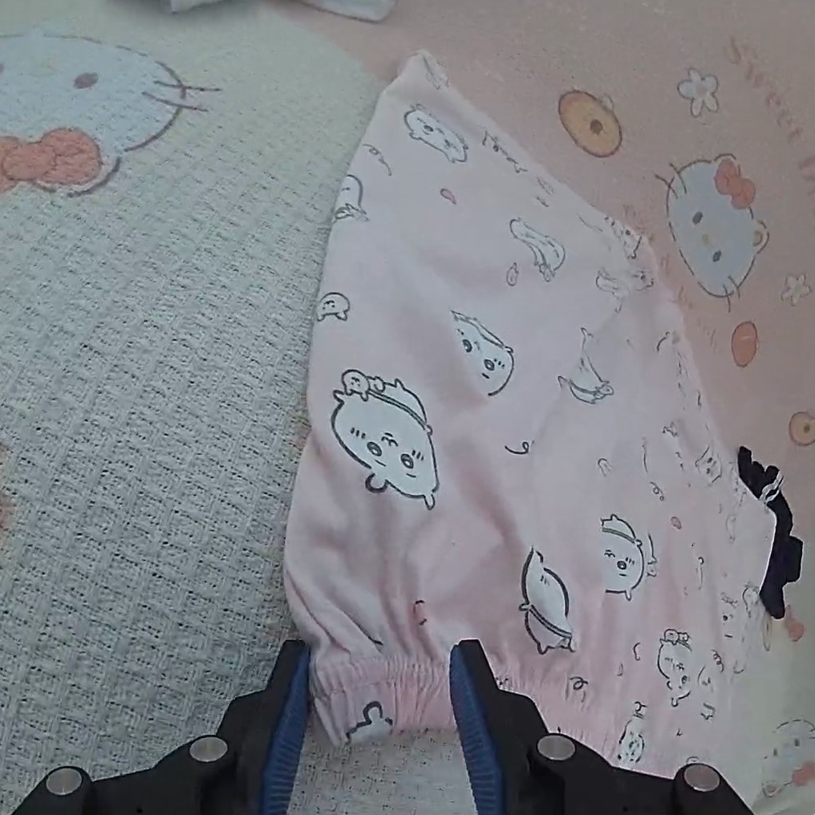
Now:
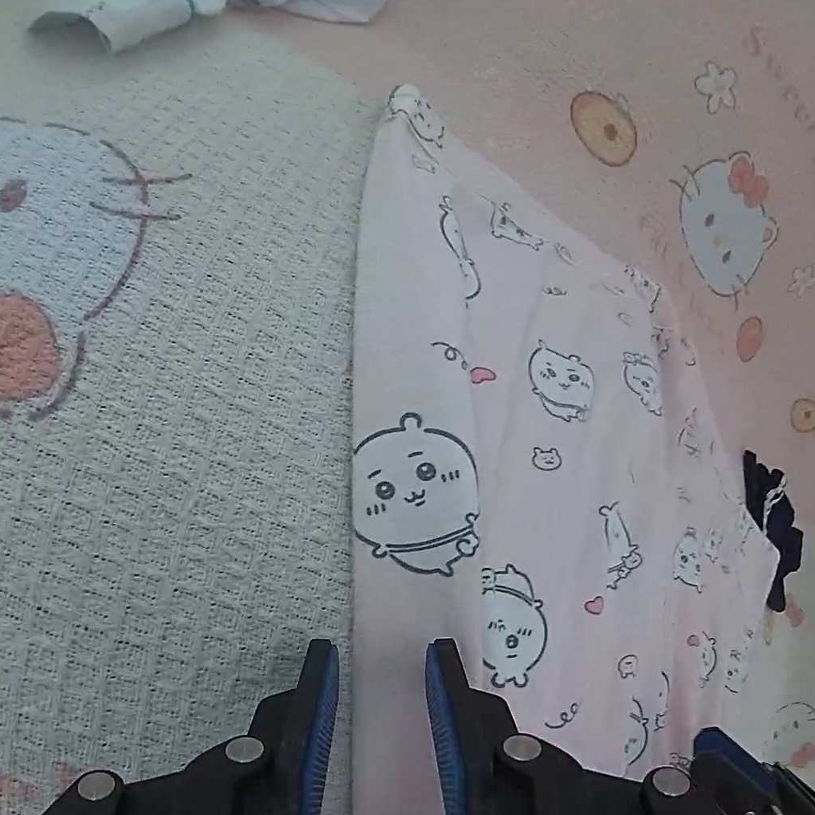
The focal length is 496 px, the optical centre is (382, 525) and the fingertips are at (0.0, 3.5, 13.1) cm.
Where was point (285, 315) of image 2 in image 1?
[278, 180]
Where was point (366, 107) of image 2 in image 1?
[369, 75]
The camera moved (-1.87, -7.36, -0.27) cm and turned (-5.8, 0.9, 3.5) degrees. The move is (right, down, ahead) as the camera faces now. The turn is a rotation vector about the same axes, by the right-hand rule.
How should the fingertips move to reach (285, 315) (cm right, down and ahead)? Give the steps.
Match in image 1: (278, 180)
Lens distortion: too large to triangulate
Depth by eye ≈ 12.8 cm
Right of the camera ≈ -2.7 cm
Down from the camera ≈ -5.9 cm
From the fingertips = (right, down, depth) − fingertips = (-2.7, -5.9, 12.8) − (0.0, 3.5, 13.1) = (-2.7, -9.4, -0.3) cm
Would closing now pinch that exact spot? no
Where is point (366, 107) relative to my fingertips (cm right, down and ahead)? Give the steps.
Match in image 1: (369, 75)
Lens distortion: too large to triangulate
Depth by eye ≈ 15.9 cm
Right of the camera ≈ -0.7 cm
Down from the camera ≈ -18.2 cm
From the fingertips = (right, down, depth) − fingertips = (-0.7, -18.2, 15.9) − (0.0, 3.5, 13.1) = (-0.7, -21.7, 2.8) cm
Would closing now pinch that exact spot? no
